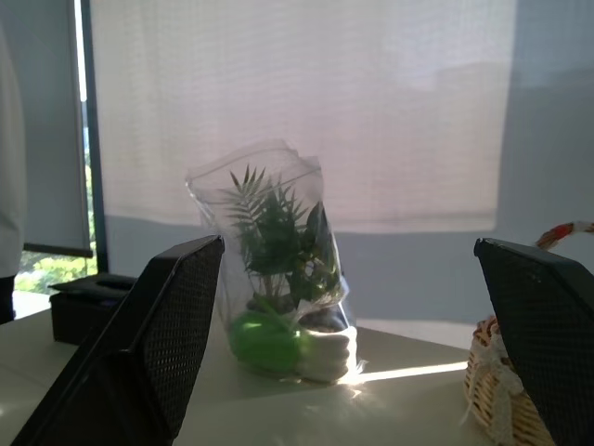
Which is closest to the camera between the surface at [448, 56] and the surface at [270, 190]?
surface at [270, 190]
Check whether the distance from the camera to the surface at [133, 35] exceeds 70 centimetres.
yes
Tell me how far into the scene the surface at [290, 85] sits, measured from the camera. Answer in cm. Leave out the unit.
87.3
